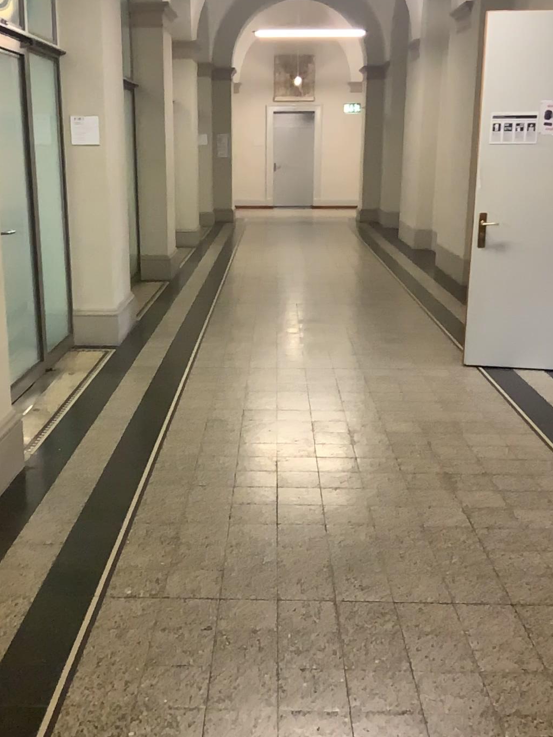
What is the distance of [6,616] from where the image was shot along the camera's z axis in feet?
9.39

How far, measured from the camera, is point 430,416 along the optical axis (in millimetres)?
4999

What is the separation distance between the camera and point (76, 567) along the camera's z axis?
3210 mm

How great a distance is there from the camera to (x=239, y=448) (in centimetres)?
448

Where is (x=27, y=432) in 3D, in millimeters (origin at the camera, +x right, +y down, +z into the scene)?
(-1239, 318, 4274)

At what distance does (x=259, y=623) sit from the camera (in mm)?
2848

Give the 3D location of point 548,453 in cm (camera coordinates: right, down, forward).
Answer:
(137, 43, 443)

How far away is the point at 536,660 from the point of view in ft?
8.73

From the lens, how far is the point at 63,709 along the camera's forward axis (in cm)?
239

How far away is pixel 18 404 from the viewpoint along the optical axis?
14.8ft

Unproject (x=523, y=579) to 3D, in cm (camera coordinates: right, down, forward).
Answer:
(89, 76, 315)

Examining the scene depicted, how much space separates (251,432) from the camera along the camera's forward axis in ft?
15.5

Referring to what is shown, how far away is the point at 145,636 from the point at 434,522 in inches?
55.0

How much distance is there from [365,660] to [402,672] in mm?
119
